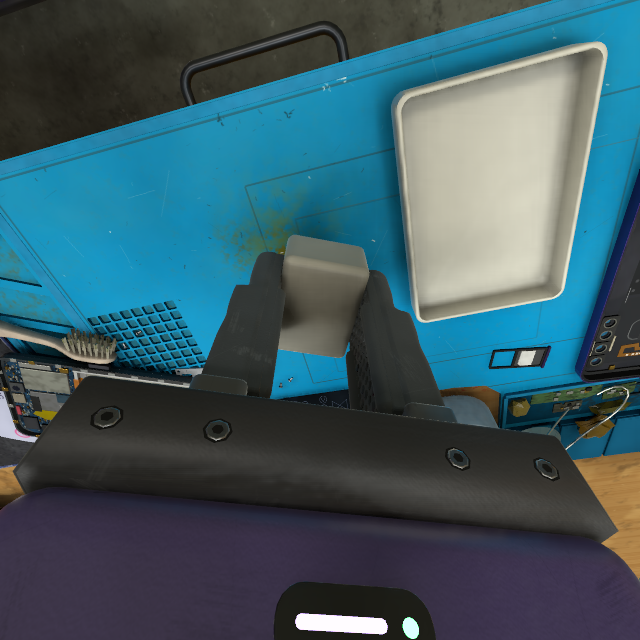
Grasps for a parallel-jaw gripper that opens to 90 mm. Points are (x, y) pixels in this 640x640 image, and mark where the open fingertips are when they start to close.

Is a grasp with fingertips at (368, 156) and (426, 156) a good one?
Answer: Yes

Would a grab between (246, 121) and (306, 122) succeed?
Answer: No

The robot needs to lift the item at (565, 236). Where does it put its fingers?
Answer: [[354, 247], [459, 181]]

